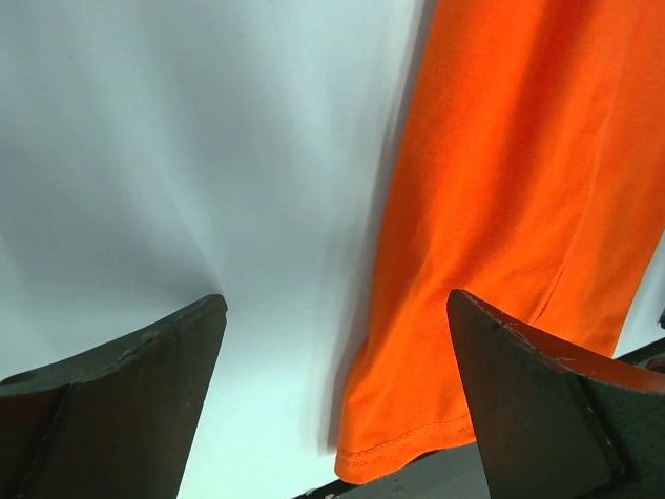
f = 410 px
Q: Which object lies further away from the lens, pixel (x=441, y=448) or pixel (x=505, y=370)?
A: pixel (x=441, y=448)
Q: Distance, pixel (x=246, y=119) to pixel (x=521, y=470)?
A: 11.6cm
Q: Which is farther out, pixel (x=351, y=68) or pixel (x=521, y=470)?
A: pixel (x=351, y=68)
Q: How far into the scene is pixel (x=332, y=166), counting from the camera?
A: 14.1cm
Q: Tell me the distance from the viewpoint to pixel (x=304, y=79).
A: 12.5cm
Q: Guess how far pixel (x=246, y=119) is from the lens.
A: 12.3cm
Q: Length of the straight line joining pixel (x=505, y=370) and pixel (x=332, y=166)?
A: 8.2cm
